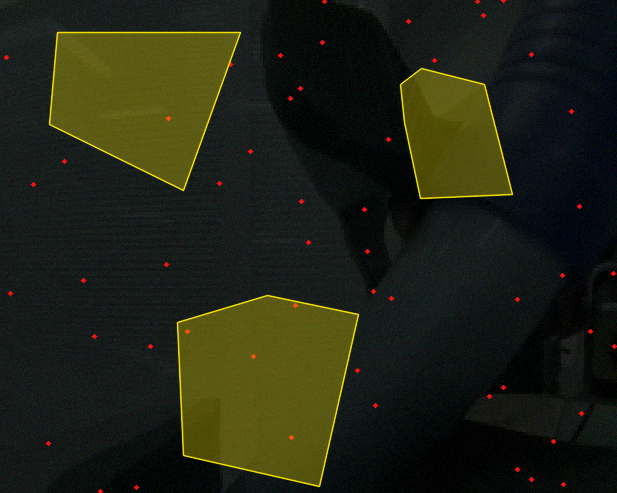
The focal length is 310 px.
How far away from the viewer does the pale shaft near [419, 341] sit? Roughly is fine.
0.06 m.
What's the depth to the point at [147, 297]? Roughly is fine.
0.95 m.
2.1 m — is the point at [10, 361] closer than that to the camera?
Yes.
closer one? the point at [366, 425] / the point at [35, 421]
The point at [366, 425].
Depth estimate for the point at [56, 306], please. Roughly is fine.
0.92 m.
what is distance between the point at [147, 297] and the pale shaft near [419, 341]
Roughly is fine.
1.07 m.
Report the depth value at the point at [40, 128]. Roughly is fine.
0.86 m.
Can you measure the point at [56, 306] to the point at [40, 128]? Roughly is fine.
0.66 m.
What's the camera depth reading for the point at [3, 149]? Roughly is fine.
0.85 m.
